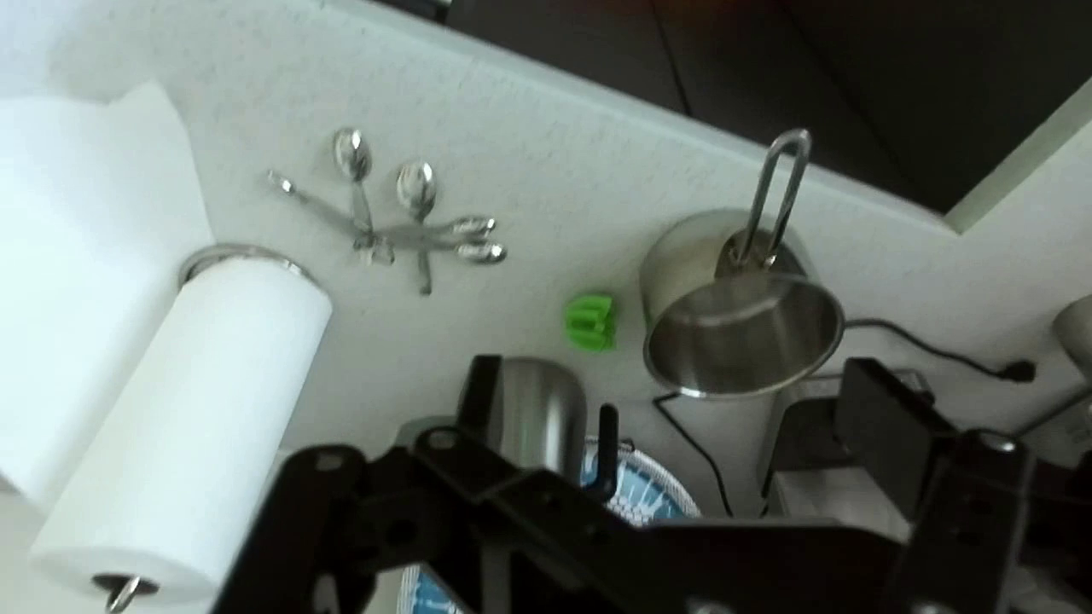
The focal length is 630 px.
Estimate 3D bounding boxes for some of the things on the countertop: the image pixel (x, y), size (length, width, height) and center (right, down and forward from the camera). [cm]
1. green plastic object: [589, 322], [4.8, 4.7, 5.1], [4.2, 0.8, 62.7] cm

